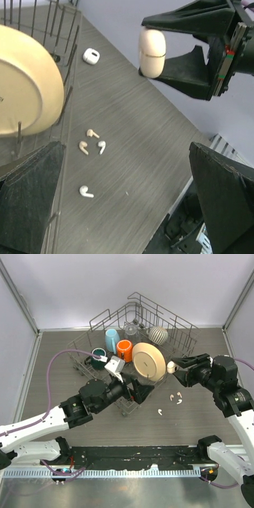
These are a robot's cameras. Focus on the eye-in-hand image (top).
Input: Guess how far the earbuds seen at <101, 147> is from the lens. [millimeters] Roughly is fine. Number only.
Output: 506
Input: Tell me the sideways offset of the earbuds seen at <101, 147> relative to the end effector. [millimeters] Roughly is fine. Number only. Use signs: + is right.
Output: -63
